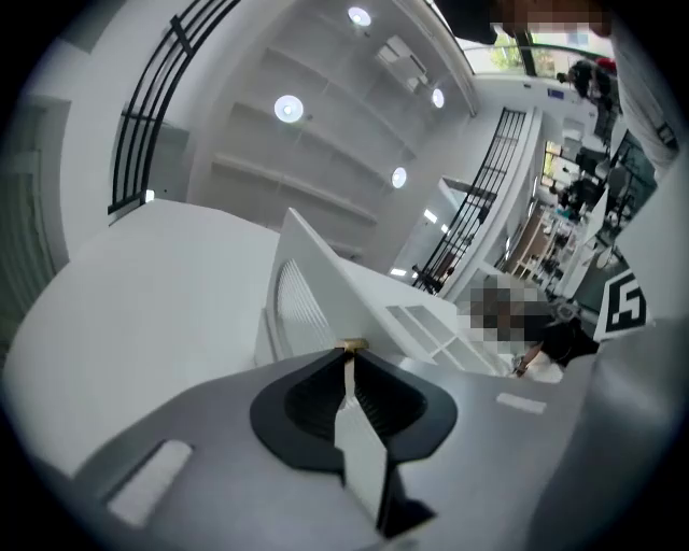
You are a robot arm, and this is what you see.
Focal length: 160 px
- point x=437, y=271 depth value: 424.9 centimetres.
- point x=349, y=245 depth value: 534.4 centimetres.
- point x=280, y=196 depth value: 365.1 centimetres.
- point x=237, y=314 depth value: 59.6 centimetres.
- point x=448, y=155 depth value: 374.9 centimetres.
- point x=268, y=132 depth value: 272.6 centimetres.
